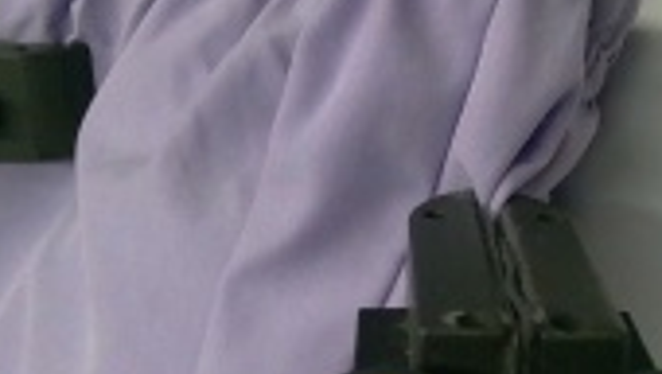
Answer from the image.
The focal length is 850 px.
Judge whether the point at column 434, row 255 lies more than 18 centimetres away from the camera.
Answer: no
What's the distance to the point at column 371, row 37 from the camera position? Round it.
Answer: 13 centimetres
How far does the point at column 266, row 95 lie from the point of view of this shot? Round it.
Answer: 16 centimetres
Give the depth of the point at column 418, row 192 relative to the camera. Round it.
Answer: 12 centimetres
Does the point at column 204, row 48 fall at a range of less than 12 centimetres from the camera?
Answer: no
